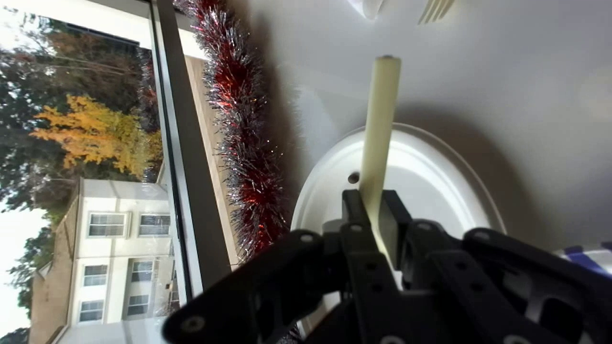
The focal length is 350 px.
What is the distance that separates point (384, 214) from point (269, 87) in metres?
0.373

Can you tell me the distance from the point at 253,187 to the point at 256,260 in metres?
0.313

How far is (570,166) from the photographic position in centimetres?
18.0

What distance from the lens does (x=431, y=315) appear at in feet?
0.290

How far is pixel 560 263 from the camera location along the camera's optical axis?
10.6 cm

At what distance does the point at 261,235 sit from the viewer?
0.393 m

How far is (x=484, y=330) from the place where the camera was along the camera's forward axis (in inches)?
2.88

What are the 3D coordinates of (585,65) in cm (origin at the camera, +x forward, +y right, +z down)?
(17.7, 14.0, -5.5)

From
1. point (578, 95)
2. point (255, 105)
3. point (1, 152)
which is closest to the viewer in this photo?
point (578, 95)

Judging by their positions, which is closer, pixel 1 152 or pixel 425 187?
pixel 425 187

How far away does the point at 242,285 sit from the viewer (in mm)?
97

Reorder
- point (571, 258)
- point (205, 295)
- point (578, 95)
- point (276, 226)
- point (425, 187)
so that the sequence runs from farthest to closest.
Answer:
point (276, 226) → point (425, 187) → point (578, 95) → point (571, 258) → point (205, 295)

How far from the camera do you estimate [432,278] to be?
0.103 m

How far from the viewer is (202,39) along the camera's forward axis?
1.986ft

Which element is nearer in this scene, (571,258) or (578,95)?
(571,258)

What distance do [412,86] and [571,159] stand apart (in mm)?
122

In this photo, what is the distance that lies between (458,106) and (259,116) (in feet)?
1.014

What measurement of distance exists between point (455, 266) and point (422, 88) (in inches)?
7.58

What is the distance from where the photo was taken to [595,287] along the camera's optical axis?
95 millimetres

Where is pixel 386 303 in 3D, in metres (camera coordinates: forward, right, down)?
(0.083, 0.018, 0.030)

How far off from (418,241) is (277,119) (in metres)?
0.365

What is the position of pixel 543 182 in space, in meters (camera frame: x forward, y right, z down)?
(0.190, 0.128, 0.004)

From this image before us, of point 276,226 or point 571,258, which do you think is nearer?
point 571,258
